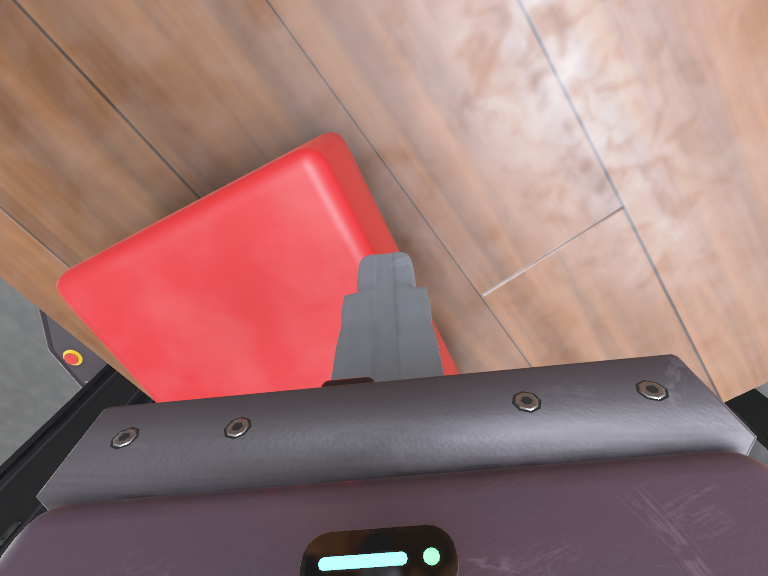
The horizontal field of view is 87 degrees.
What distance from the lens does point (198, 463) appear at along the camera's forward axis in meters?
0.066

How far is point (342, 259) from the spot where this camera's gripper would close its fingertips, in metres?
0.065

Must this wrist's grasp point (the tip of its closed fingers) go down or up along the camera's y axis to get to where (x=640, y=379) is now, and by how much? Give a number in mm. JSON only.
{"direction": "down", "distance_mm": 21}

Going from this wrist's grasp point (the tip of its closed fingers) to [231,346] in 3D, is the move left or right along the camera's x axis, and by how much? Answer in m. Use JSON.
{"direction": "left", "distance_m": 0.094}

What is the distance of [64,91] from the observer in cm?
30.5

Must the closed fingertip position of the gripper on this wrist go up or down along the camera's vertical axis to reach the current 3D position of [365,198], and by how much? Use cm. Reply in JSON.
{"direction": "up", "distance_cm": 5.7}

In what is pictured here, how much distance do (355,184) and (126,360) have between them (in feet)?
0.593

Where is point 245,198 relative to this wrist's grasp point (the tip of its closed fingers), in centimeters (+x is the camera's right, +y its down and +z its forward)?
(-7.3, -4.1, 4.6)

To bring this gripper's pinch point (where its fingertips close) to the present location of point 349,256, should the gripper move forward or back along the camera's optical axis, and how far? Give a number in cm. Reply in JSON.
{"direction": "forward", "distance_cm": 5.9}

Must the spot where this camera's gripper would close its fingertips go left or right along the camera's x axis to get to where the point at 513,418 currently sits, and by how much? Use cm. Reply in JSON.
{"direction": "right", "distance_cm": 2.0}

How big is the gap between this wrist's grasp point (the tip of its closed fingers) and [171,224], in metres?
0.131

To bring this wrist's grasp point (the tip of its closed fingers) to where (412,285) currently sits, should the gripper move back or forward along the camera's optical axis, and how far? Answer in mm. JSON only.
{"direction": "back", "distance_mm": 28}

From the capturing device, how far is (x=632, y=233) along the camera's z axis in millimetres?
352

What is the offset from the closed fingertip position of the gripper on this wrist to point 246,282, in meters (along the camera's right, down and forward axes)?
(-0.079, 0.002, 0.065)

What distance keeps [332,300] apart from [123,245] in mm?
119

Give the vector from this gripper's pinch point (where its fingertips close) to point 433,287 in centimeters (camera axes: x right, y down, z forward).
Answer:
(4.4, 0.5, 21.0)

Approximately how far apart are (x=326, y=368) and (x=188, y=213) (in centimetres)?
11.9

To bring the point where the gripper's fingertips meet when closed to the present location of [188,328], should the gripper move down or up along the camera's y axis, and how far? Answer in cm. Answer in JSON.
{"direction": "down", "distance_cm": 2.9}

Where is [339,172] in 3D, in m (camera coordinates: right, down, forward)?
(-0.025, -0.065, 0.229)

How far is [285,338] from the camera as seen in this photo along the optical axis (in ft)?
0.801
